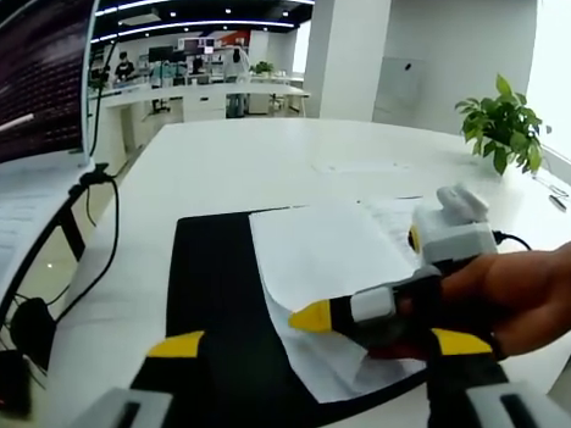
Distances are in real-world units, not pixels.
How much is the distance from the spot at (397,353) to the spot at (397,10)?
=> About 4.23 metres.
The spot at (397,10) is how far from the camera?
=> Approximately 2.62 metres.
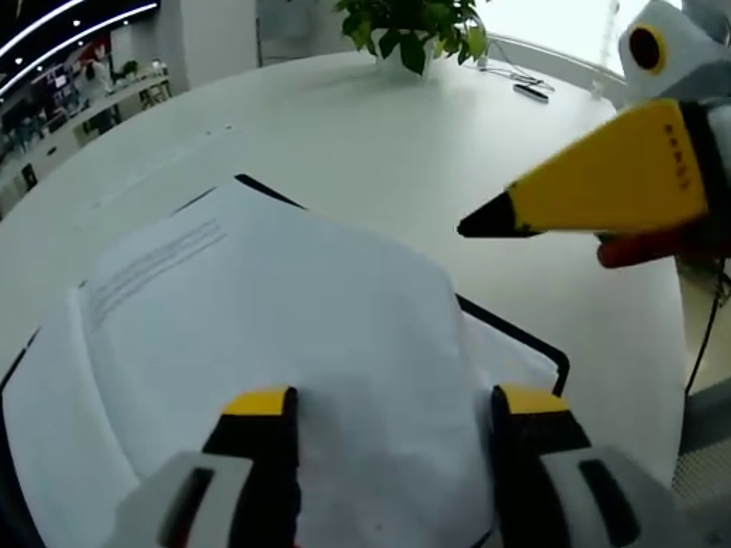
How much is the distance from the spot at (224,152) to the spot at (568,326)?
=> About 0.39 metres.
The spot at (311,137) is how far from the camera?
=> Approximately 0.33 metres.
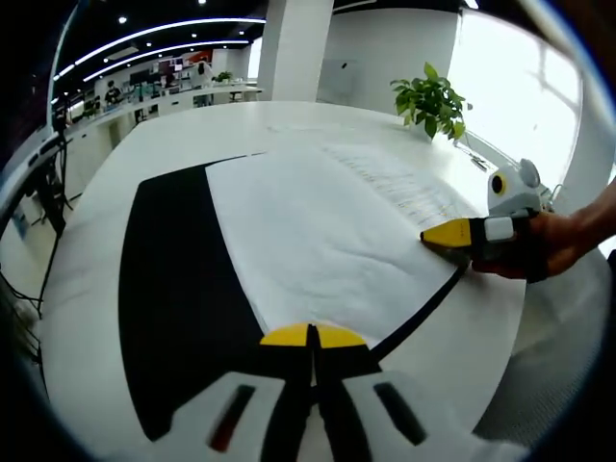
How much is the distance from the spot at (431,356) to the spot at (225,149)?
=> About 0.40 metres.
The spot at (431,356) is how far from the camera?
=> Approximately 0.11 metres.
